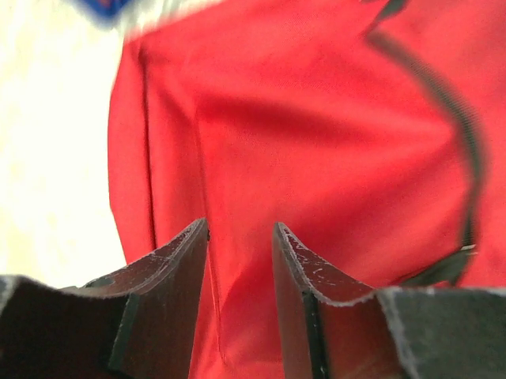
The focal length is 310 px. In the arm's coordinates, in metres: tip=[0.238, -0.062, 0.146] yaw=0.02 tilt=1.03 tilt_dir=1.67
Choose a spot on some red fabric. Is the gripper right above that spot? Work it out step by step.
Red fabric: at (258, 114)
Spot straight below the gripper: (258, 231)
Gap right in the image ≈ 0.001 m
Gap up in the image ≈ 0.087 m
Image right, in the arm's axes = (cos(yaw), sin(yaw)) = (cos(0.02), sin(0.02)) = (1.000, 0.020)
Image up, in the arm's axes = (-sin(yaw), cos(yaw)) = (-0.020, 1.000)
Move = gap right × image right + gap up × image up = 0.001 × (1.000, 0.020) + 0.087 × (-0.020, 1.000) = (-0.001, 0.087) m
Target = tip + move = (0.238, -0.062) + (-0.001, 0.087) = (0.237, 0.025) m
Distance to move = √((-0.001)² + 0.087²) = 0.087 m
Lined up (within 0.02 m)? 0.087 ≥ 0.02, so no
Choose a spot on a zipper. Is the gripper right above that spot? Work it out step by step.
Zipper: at (448, 268)
Spot straight below the gripper: (258, 231)
Gap right in the image ≈ 0.134 m
Gap up in the image ≈ -0.026 m
Image right, in the arm's axes = (cos(yaw), sin(yaw)) = (cos(0.02), sin(0.02)) = (1.000, 0.020)
Image up, in the arm's axes = (-sin(yaw), cos(yaw)) = (-0.020, 1.000)
Move = gap right × image right + gap up × image up = 0.134 × (1.000, 0.020) + (-0.026) × (-0.020, 1.000) = (0.135, -0.023) m
Target = tip + move = (0.238, -0.062) + (0.135, -0.023) = (0.373, -0.085) m
Distance to move = √(0.135² + (-0.023)²) = 0.137 m
Lined up (within 0.02 m)? 0.137 ≥ 0.02, so no
